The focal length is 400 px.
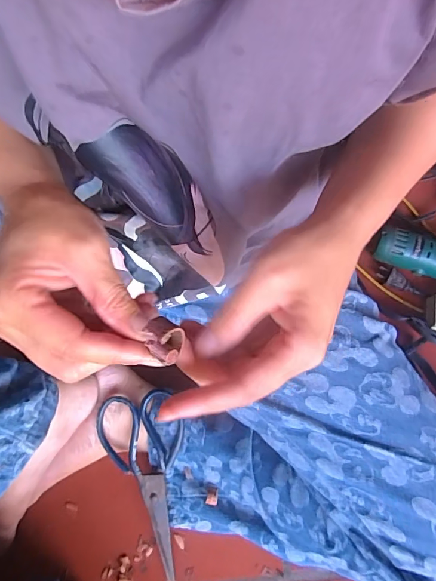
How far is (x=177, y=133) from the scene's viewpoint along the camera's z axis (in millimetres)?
258

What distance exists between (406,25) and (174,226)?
16.3 cm

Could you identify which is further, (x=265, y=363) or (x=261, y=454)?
(x=261, y=454)

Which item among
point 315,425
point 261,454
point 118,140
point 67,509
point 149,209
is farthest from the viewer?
point 67,509

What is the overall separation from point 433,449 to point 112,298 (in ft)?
1.01

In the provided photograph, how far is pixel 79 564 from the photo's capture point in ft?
1.49

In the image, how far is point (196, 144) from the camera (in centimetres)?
25.1

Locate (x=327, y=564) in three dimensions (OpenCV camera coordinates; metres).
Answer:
(0.106, 0.266, 0.384)

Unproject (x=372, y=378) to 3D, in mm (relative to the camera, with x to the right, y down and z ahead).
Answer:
(138, 78, 352)

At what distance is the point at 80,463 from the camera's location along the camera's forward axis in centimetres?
46.2

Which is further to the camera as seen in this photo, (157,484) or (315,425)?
(157,484)

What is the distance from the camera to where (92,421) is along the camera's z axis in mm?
460

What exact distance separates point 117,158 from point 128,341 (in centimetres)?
10.3

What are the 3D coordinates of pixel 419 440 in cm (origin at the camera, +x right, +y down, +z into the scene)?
(17.5, 13.0, 34.2)

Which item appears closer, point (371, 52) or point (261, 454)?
point (371, 52)

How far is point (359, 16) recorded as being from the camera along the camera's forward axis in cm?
17.6

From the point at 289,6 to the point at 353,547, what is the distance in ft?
1.33

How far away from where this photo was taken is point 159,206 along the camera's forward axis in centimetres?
25.2

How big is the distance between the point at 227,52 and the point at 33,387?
0.33 metres

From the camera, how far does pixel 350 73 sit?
201 millimetres

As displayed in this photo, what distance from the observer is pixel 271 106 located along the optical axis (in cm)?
21.3

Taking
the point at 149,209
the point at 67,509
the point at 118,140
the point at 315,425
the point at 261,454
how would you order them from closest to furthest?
1. the point at 118,140
2. the point at 149,209
3. the point at 315,425
4. the point at 261,454
5. the point at 67,509

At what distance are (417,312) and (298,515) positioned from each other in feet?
1.11
